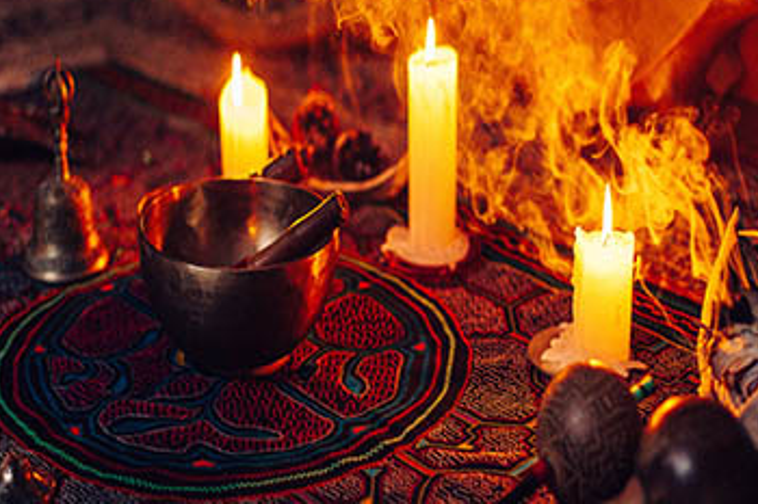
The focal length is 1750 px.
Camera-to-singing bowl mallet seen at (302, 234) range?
The z-distance from the camera to the singing bowl mallet seen at (302, 234) is 1.12 meters.

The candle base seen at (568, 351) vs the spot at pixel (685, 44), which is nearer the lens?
From the camera's viewpoint, the closer of the candle base seen at (568, 351) and the spot at pixel (685, 44) is the candle base seen at (568, 351).

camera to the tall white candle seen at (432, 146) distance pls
Looking through the camera, the tall white candle seen at (432, 146) is about 1.28 meters away.

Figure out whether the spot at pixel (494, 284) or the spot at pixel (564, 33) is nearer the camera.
Between the spot at pixel (564, 33) and the spot at pixel (494, 284), the lens is nearest to the spot at pixel (494, 284).

